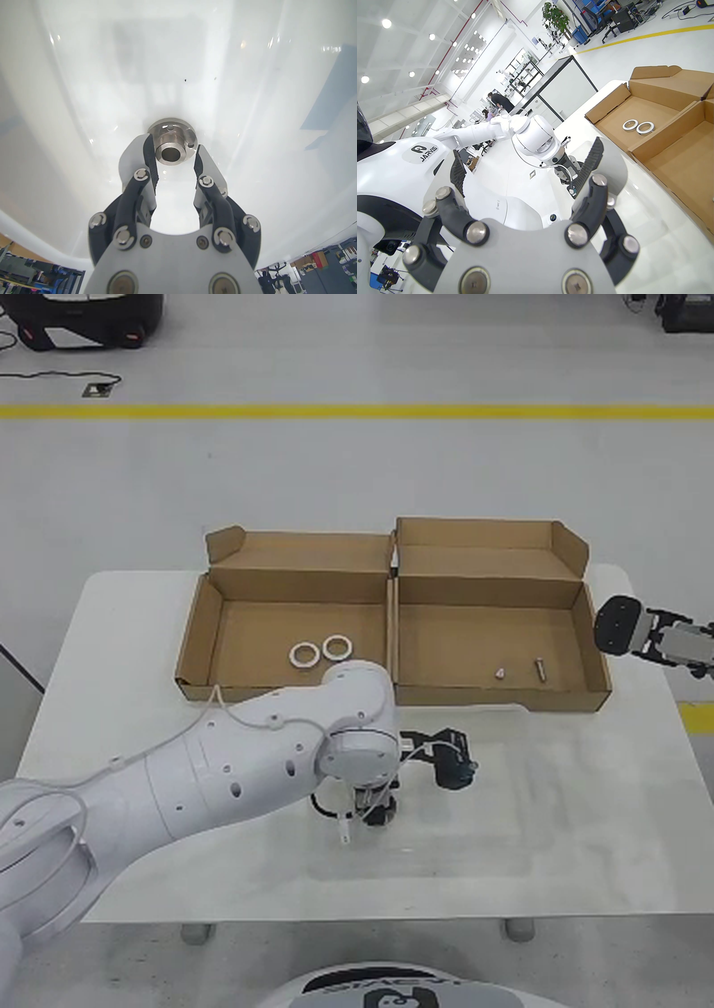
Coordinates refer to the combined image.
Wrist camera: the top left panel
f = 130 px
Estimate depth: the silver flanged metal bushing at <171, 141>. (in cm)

I'd estimate 12.3 centimeters.

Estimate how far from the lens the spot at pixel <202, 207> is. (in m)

Estimated at 0.086 meters.

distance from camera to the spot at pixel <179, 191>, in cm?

About 20.6 centimeters from the camera.

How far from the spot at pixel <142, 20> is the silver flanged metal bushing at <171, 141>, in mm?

I get 92 millimeters.

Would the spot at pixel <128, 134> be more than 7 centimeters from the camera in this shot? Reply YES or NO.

YES

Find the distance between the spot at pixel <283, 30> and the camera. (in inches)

It's roughly 3.5 inches from the lens.

